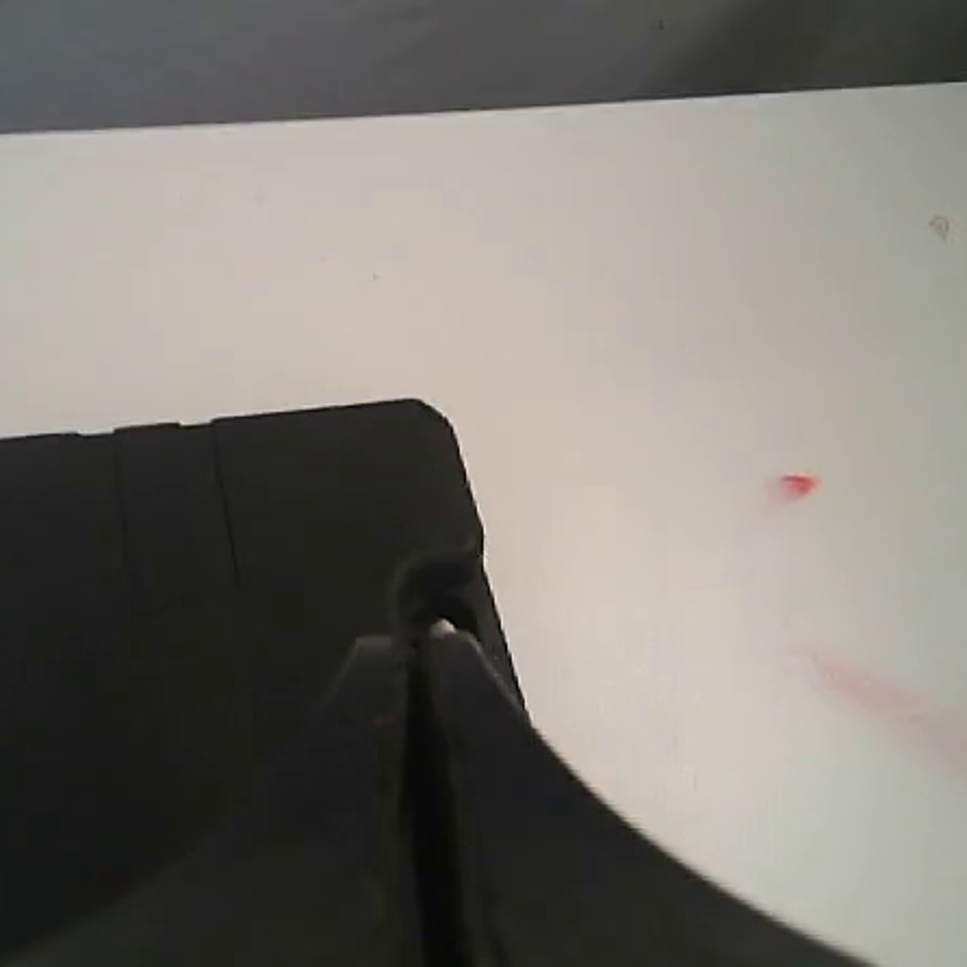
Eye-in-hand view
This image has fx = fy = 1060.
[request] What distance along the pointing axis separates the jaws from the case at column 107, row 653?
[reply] approx. 0.221 meters
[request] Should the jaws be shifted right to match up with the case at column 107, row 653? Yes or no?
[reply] no
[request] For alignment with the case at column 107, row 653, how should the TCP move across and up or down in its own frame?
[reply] 0.103 meters to the left and 0.115 meters down
